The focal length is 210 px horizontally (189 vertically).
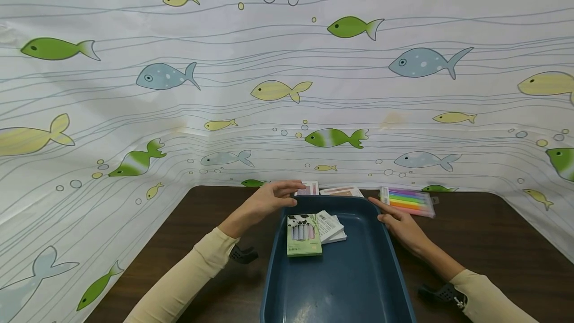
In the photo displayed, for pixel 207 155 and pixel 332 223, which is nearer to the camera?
pixel 332 223

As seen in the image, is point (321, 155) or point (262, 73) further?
point (321, 155)

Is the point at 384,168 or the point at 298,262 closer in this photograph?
the point at 298,262

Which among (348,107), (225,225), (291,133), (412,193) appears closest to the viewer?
(225,225)

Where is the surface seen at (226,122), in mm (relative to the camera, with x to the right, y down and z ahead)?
(-171, -115, 554)

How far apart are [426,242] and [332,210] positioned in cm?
22.8

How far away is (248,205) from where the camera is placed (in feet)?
1.400

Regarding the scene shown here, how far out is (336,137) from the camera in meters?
0.592

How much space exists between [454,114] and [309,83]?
0.365 metres

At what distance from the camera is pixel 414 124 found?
21.47 inches

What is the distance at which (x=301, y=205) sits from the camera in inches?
23.92

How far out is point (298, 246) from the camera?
18.72 inches

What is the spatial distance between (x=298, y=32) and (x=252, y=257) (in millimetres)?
504

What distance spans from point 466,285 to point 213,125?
0.655m

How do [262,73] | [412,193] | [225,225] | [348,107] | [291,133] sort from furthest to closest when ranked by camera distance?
[412,193]
[291,133]
[348,107]
[262,73]
[225,225]

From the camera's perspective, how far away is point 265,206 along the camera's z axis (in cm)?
42.9

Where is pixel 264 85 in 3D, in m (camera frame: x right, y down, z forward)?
(-0.062, -0.200, 0.495)

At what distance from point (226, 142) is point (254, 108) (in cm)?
14.4

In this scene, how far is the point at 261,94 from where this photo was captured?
1.674 feet

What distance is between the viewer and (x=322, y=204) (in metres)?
0.607

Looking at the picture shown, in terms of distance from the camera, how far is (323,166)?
0.666m

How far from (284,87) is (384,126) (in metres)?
0.289

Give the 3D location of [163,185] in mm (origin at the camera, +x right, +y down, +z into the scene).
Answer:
(-390, 83, 634)
